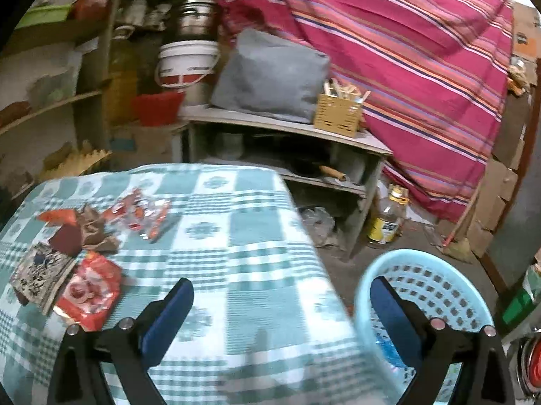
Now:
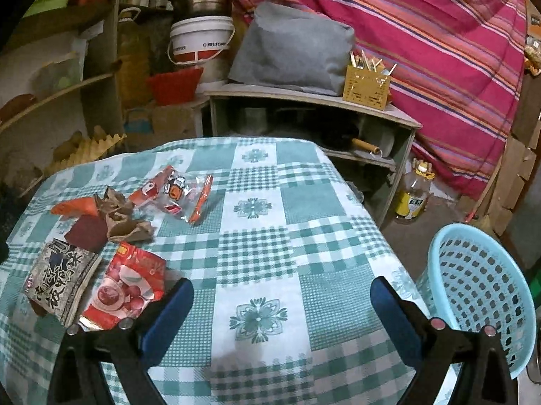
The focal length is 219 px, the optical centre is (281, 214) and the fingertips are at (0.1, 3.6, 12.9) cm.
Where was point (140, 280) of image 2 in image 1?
[101, 281]
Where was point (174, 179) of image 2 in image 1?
[139, 201]
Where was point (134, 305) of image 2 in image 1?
[95, 301]
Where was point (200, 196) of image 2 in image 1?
[158, 217]
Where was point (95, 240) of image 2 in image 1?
[72, 247]
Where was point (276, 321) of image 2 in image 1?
[201, 326]
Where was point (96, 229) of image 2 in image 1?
[74, 237]
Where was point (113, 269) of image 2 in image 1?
[81, 270]
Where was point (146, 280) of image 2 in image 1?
[105, 282]
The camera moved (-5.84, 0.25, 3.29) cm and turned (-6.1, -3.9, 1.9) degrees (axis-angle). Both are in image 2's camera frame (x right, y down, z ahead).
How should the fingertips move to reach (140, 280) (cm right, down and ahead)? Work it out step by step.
Match in image 1: (101, 281)
Lens distortion: too large to triangulate
Depth by eye ≈ 15.3 cm
Right of the camera ≈ -12.1 cm
Down from the camera ≈ 5.7 cm
Offset = (right, down, depth) - fingertips = (-12.1, 5.7, 15.3) - (0.1, 3.6, 12.9) = (-12.2, 2.1, 2.4) cm
If I closed now, would that point be between the fingertips? no
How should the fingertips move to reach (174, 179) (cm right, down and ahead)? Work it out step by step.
Match in image 1: (139, 201)
Lens distortion: too large to triangulate
Depth by eye ≈ 26.4 cm
Right of the camera ≈ -14.2 cm
Down from the camera ≈ -4.7 cm
Offset = (right, down, depth) - fingertips = (-14.2, -4.7, 26.4) - (0.1, 3.6, 12.9) = (-14.3, -8.3, 13.5) cm
If I closed now, would that point be between the fingertips? no
